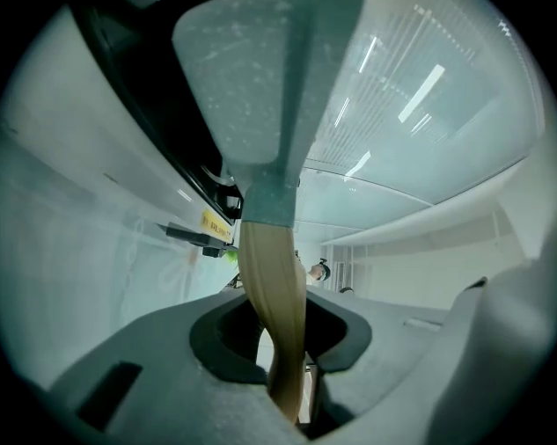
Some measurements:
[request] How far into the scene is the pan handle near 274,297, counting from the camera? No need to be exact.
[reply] 65 mm
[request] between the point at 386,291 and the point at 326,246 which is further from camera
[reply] the point at 326,246
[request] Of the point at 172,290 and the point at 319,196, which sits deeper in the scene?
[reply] the point at 319,196
